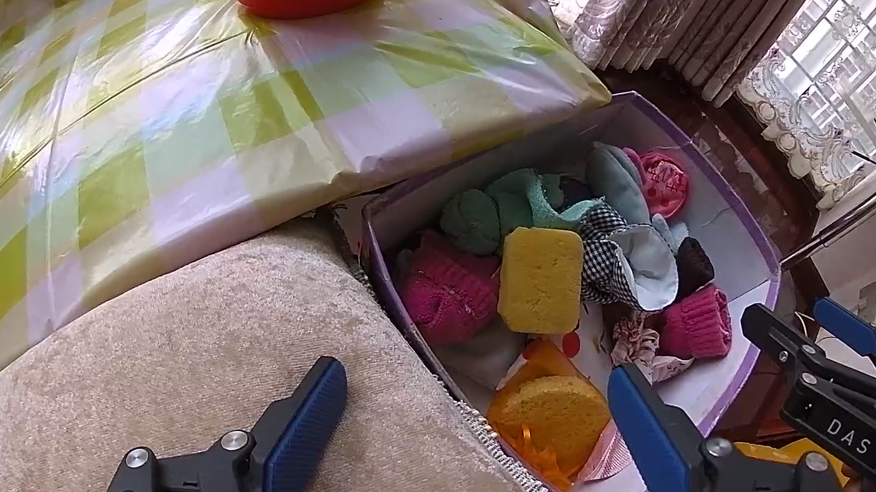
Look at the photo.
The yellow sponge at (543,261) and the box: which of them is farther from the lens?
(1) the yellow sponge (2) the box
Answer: (2)
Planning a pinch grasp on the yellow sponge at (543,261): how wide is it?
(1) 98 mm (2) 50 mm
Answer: (2)
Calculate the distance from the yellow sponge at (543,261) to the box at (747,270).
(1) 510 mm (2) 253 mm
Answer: (2)
